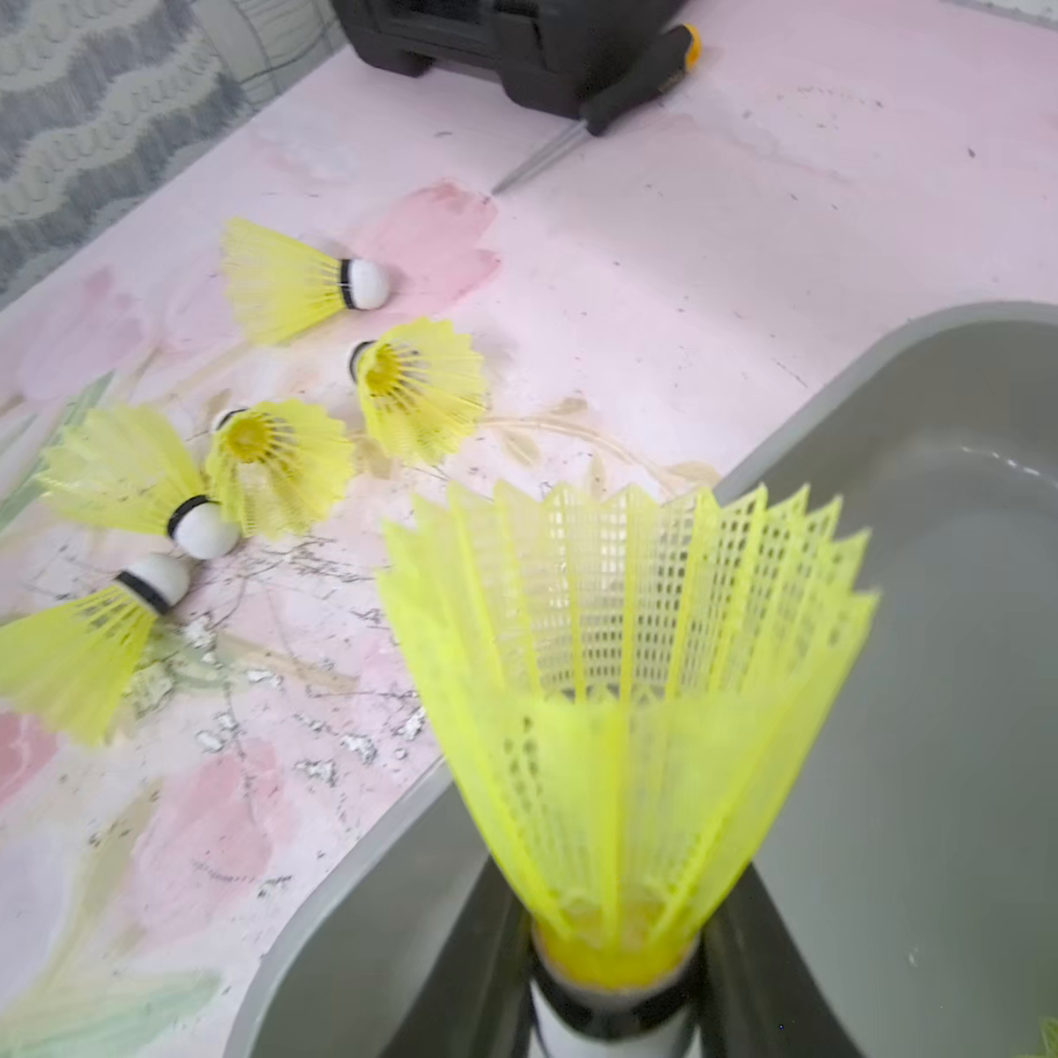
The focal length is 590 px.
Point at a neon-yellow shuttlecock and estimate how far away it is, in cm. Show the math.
Location: (294, 284)
Endpoints: (281, 341), (312, 247)
Size in the image = sqrt((312 - 281)^2 + (341 - 247)^2) = 99 px
True size: about 5.3 cm
Depth = focal length * true size / size in the image = 590 * 5.3 / 99 = 31.6 cm
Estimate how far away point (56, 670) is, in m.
0.241
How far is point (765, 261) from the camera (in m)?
0.311
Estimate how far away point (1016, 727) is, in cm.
20.1
